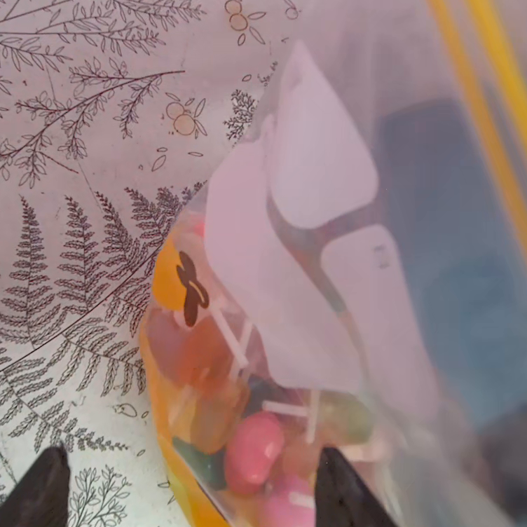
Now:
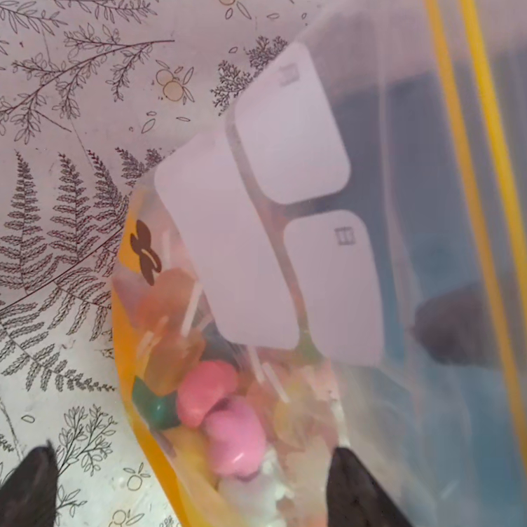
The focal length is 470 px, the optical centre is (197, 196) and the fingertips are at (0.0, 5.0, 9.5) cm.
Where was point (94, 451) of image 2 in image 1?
[107, 516]
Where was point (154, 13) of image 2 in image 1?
[163, 43]
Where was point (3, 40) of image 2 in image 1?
[6, 80]
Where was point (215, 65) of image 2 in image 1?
[228, 95]
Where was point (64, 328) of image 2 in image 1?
[74, 383]
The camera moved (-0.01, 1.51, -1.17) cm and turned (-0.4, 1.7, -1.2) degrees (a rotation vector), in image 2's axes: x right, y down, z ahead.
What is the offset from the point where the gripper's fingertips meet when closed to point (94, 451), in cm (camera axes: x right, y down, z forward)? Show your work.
Same point in image 1: (107, 516)
Lens distortion: small
Corrected for the turn = (107, 516) rotated by (0.4, -1.7, 1.2) degrees = (86, 511)
Disparity in y = 511 - 451 = 60 px
Pixels from centre = 511 - 196 = 315 px
Depth = (focal length * move down - pixels from centre * move ahead) / disparity = (470 * 1.51 - 315 * (-1.17)) / 60 = (709.7 - (-368.55)) / 60 = 1078.25 / 60 = 18.0 cm
Right of the camera ≈ -3.9 cm
Down from the camera ≈ 9.1 cm
Offset = (right, down, depth) - fingertips = (-3.9, 9.1, 18.0) - (0.0, 5.0, 9.5) = (-3.9, 4.1, 8.5) cm
Between the fingers? no
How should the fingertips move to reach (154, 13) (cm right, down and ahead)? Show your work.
Same point in image 1: (163, 43)
Lens distortion: small, but non-square pixels can throw off triangulation
Depth ≈ 23.2 cm
Right of the camera ≈ -2.1 cm
Down from the camera ≈ -8.5 cm
Offset = (right, down, depth) - fingertips = (-2.1, -8.5, 23.2) - (0.0, 5.0, 9.5) = (-2.1, -13.5, 13.7) cm
Between the fingers? no
